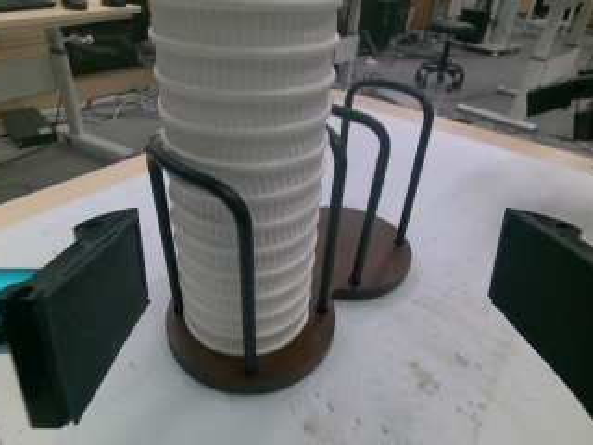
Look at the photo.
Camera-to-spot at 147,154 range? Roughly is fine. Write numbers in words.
eighteen centimetres
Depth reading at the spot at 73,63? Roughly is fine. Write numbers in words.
two hundred twenty-four centimetres
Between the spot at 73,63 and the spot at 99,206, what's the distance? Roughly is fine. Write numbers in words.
two hundred thirty-six centimetres
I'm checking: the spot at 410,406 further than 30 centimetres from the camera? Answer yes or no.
no
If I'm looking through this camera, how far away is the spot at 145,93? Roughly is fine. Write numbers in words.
two hundred fifty-four centimetres
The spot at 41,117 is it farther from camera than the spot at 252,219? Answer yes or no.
yes
